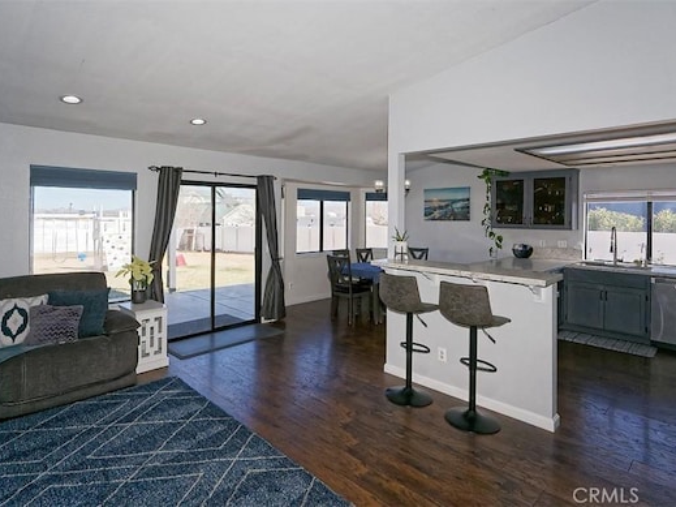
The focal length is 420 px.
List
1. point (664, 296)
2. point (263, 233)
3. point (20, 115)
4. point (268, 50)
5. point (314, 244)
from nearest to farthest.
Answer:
point (268, 50), point (20, 115), point (664, 296), point (263, 233), point (314, 244)

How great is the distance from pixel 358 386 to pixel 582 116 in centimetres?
286

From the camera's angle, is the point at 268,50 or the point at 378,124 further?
the point at 378,124

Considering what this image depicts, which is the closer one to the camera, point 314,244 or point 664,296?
point 664,296

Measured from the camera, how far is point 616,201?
5.83 m

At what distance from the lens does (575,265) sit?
581cm

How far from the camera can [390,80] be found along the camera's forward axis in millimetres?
3937

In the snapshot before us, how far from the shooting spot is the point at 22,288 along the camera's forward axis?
3.77 metres

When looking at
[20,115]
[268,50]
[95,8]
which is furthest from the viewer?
[20,115]

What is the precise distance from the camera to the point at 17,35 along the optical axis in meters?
2.50

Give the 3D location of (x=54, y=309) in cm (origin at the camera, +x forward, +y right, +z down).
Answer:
(363, -255, 50)

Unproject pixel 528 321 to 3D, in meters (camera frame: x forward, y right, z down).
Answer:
(3.39, 1.49, 0.53)

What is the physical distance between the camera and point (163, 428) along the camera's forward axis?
3.06 metres

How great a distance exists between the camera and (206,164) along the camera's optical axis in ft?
18.5

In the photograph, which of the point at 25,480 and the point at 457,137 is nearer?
the point at 25,480

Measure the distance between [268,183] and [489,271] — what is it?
3675 mm

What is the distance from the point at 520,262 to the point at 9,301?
20.2 feet

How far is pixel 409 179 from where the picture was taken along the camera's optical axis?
8475mm

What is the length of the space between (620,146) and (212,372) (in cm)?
450

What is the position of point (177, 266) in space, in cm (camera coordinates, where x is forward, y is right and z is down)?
(547, -214, 17)

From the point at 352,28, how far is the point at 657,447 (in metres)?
3.58

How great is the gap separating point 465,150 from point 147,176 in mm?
3701

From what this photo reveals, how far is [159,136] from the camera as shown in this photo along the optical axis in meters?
4.79
